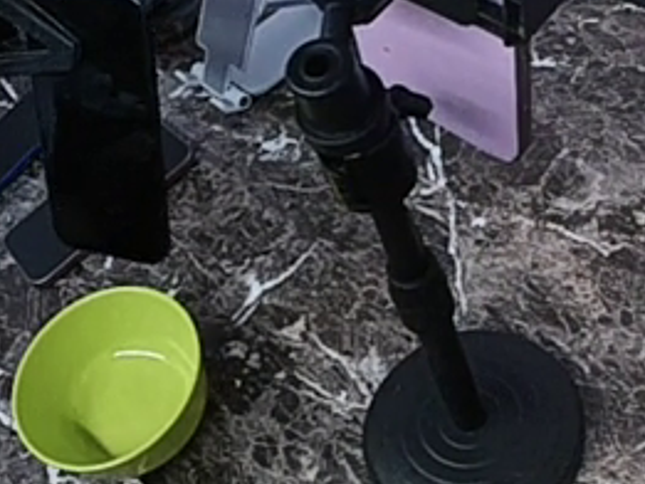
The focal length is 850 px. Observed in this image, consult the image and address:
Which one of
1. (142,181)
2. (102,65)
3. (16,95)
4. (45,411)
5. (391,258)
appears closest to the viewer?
(391,258)

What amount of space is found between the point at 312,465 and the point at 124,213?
16.3 cm

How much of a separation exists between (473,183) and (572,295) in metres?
0.101

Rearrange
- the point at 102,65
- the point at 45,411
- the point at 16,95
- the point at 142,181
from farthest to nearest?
1. the point at 16,95
2. the point at 45,411
3. the point at 142,181
4. the point at 102,65

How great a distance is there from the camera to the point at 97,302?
18.56 inches

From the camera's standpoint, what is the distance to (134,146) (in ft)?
1.332

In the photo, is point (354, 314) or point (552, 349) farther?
point (354, 314)

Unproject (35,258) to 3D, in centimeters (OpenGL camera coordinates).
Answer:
(-20.1, -1.1, -57.2)

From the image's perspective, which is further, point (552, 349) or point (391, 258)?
point (552, 349)

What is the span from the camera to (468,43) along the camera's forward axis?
9.86 inches

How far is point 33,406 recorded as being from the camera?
448mm

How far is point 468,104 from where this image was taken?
10.89 inches

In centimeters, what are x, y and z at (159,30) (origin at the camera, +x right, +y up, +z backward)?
(-13.7, 18.1, -70.0)

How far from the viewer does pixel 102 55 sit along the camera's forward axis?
0.384m

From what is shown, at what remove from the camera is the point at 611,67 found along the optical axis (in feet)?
1.783

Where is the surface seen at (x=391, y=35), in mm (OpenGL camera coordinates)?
(24, 69, -280)

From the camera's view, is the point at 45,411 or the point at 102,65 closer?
the point at 102,65

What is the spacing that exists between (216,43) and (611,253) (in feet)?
1.059

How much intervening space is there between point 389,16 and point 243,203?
300 millimetres

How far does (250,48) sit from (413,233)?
0.341m

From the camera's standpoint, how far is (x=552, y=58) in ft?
1.850

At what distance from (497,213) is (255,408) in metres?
0.182

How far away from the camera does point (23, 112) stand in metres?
0.684
